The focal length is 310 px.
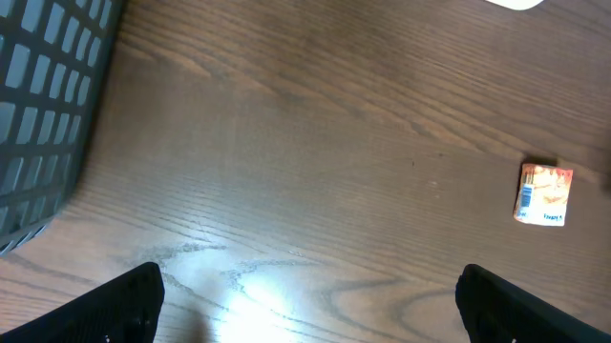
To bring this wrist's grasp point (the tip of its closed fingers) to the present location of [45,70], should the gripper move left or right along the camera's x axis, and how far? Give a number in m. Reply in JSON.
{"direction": "left", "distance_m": 0.182}

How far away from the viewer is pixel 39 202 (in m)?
0.259

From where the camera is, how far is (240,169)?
356 millimetres

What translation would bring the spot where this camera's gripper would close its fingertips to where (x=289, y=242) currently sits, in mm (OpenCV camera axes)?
(-20, 50, 274)

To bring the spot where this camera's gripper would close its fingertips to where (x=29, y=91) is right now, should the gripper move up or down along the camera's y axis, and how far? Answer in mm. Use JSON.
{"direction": "up", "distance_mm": 87}

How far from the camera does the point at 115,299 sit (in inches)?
2.99

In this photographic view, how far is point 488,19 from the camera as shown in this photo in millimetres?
389

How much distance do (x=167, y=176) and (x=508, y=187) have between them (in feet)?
1.402

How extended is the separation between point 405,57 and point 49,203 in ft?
1.321

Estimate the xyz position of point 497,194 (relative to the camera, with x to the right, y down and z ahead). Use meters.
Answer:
(0.251, 0.030, 0.406)

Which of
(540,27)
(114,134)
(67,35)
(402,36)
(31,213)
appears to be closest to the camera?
(67,35)

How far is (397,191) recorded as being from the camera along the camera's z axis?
0.385 meters

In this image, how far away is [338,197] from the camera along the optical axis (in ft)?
1.230

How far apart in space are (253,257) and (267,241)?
0.025m

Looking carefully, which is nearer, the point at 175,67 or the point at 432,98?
the point at 175,67

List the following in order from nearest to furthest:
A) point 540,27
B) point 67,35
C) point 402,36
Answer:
1. point 67,35
2. point 402,36
3. point 540,27

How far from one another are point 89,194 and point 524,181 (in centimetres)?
52.3

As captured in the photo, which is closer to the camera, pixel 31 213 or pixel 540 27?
pixel 31 213

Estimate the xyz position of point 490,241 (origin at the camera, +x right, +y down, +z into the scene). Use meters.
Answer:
(0.243, 0.092, 0.409)

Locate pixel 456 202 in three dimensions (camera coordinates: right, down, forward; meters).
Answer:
(0.192, 0.039, 0.398)

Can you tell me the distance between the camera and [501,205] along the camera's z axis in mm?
408

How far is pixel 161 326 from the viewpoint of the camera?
35.4 centimetres

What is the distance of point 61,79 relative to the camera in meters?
0.238

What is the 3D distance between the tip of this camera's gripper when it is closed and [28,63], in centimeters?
22.9

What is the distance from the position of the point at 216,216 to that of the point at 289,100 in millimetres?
158

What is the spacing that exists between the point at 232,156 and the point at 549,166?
417mm

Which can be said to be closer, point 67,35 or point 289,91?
point 67,35
